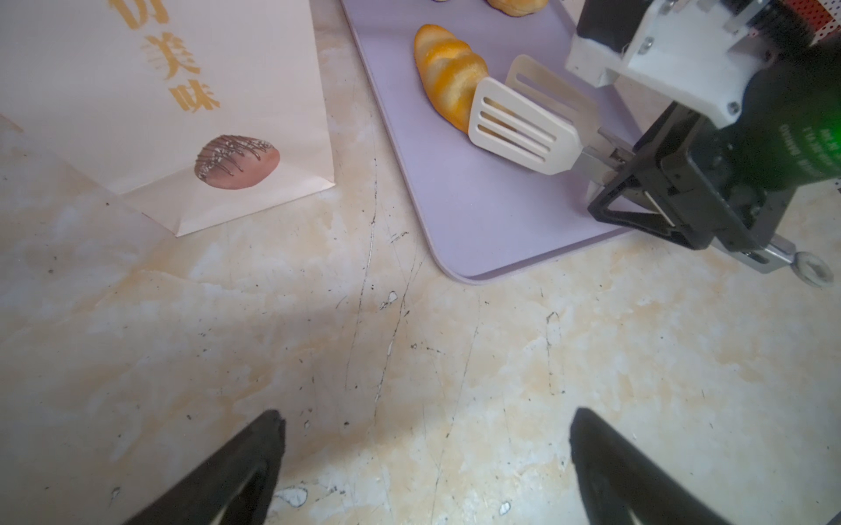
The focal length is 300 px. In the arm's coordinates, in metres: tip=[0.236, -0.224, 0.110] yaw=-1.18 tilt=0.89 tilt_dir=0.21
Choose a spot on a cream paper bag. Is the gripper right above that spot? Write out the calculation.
Cream paper bag: at (129, 81)
Going straight down, the gripper lands at: (389, 413)
Gap right in the image ≈ -0.115 m
Gap up in the image ≈ 0.112 m
Image right, in the arm's axes = (cos(yaw), sin(yaw)) = (cos(-1.18), sin(-1.18)) = (0.381, -0.925)
Image up, in the arm's axes = (-sin(yaw), cos(yaw)) = (0.925, 0.381)
Move = gap right * image right + gap up * image up = -0.115 * (0.381, -0.925) + 0.112 * (0.925, 0.381) = (0.060, 0.149) m
Target = tip + move = (0.236, -0.224) + (0.060, 0.149) = (0.296, -0.075) m
Distance to move = sqrt(0.060^2 + 0.149^2) = 0.161 m
Lined up (within 0.02 m)? 0.161 >= 0.02, so no
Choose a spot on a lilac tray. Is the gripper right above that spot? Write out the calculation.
Lilac tray: at (503, 217)
Going straight down, the gripper lands at: (389, 413)
Gap right in the image ≈ 0.090 m
Gap up in the image ≈ 0.138 m
Image right, in the arm's axes = (cos(yaw), sin(yaw)) = (cos(-1.18), sin(-1.18)) = (0.381, -0.925)
Image up, in the arm's axes = (-sin(yaw), cos(yaw)) = (0.925, 0.381)
Move = gap right * image right + gap up * image up = 0.090 * (0.381, -0.925) + 0.138 * (0.925, 0.381) = (0.162, -0.031) m
Target = tip + move = (0.236, -0.224) + (0.162, -0.031) = (0.398, -0.255) m
Distance to move = sqrt(0.162^2 + (-0.031)^2) = 0.165 m
Lined up (within 0.02 m)? 0.165 >= 0.02, so no
